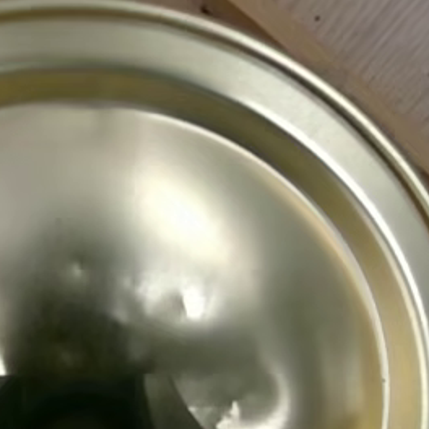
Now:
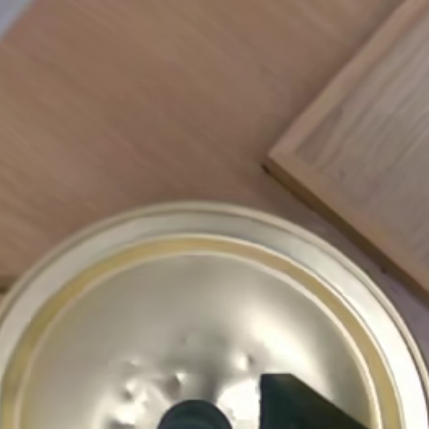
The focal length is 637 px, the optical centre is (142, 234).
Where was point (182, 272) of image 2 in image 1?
[72, 158]
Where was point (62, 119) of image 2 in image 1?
out of view
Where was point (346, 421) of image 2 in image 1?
on the gripper
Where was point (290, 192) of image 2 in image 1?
hidden
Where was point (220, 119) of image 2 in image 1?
out of view
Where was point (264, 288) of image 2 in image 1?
[207, 182]
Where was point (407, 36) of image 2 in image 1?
out of view
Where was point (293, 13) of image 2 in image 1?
out of view
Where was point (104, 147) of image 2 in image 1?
out of view
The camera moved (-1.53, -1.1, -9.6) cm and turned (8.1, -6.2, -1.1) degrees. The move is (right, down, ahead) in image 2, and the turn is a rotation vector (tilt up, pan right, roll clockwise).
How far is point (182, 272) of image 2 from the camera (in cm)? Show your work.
In image 1: (72, 158)
Lens distortion: small
Without the rotation = (72, 158) rotated by (-8.1, 6.2, 1.1) degrees = (142, 248)
Shift in x = 142 − 182 = -40 px
Pixels from centre = 142 − 142 = 0 px
Depth = (focal length × move right − pixels from centre × move ahead) ÷ shift = (637 × (-1.53) − 0 × (-9.6)) ÷ (-40) = (-974.61 − 0) ÷ (-40) = -974.61 ÷ (-40) = 24.4 cm
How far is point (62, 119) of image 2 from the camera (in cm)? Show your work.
In image 1: out of view, so can't triangulate
Estimated depth ≈ 32.7 cm
